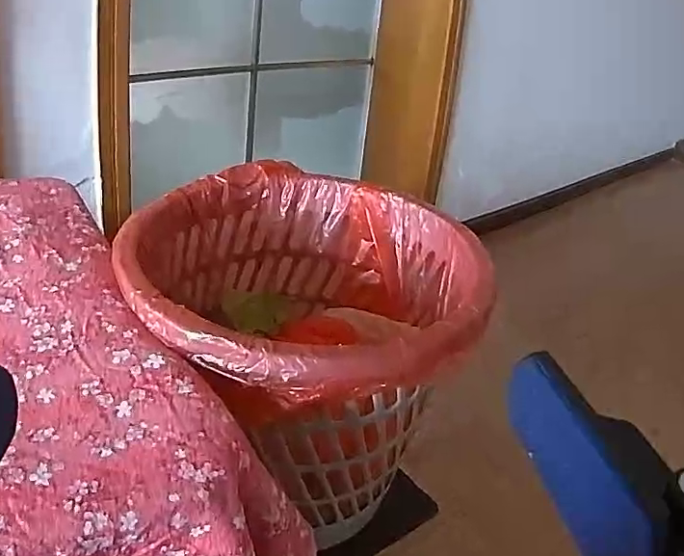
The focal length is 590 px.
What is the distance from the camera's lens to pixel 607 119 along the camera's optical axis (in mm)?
2482

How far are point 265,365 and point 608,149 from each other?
2707mm

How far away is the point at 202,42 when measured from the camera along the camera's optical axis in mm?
1422

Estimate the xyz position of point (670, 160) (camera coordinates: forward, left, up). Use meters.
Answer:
(3.386, -2.147, 0.672)

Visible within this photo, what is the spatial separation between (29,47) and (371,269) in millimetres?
766

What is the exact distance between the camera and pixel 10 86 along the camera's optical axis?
0.900 metres

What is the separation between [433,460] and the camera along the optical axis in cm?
124.4

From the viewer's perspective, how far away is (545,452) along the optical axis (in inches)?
4.03

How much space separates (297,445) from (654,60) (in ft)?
9.753

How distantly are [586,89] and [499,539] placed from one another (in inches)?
72.72

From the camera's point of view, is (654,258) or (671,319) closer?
(671,319)

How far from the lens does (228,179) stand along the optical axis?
1.739ft

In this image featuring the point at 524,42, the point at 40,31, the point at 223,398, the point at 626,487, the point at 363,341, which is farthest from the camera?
the point at 524,42

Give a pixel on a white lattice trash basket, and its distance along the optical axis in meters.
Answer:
(344, 434), 0.400 meters

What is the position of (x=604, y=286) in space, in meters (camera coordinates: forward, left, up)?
(1.957, -0.925, -0.054)

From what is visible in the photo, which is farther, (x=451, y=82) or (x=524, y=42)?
(x=524, y=42)

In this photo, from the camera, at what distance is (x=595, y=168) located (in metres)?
2.588

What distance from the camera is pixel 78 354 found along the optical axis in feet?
1.053
